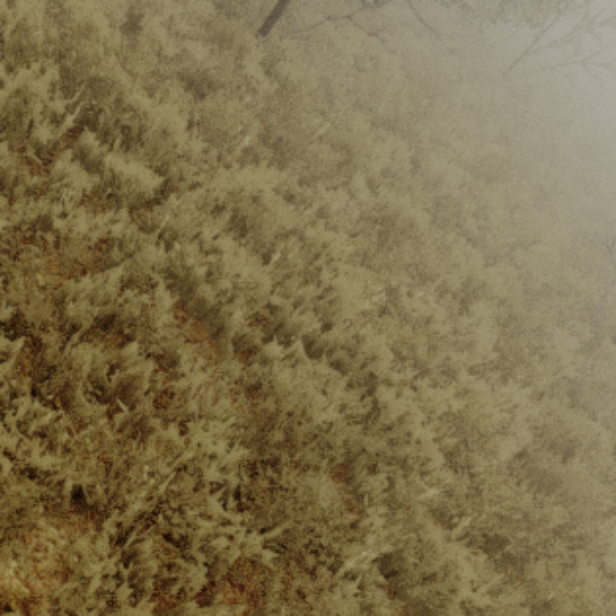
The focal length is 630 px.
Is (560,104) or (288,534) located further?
(560,104)

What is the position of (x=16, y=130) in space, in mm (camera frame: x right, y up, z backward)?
(-2167, 1297, -4580)

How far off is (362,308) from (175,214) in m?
1.88

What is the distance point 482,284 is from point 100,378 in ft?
19.8

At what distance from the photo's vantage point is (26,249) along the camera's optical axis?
407 centimetres

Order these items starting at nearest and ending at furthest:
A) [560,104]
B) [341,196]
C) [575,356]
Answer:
[341,196] → [575,356] → [560,104]

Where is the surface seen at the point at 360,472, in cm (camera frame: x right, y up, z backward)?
(41, -136, -507)

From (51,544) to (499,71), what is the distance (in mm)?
21521

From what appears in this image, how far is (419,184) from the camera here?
9.34m

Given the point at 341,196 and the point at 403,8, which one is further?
the point at 403,8

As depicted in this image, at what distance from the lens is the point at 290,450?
13.5ft

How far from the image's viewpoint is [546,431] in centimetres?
728

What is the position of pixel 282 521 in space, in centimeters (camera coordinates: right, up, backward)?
(-17, -135, -381)

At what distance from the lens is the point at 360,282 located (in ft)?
21.0

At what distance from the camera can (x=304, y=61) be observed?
9.87m

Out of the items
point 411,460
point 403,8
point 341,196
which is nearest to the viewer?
point 411,460

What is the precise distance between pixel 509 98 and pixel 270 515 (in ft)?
58.8

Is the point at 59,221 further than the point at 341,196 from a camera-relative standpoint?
No

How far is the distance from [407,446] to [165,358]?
2.18 m

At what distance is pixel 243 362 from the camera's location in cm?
502

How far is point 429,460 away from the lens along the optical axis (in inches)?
231

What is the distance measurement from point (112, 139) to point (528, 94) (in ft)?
65.7

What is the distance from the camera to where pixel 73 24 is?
5.63 metres
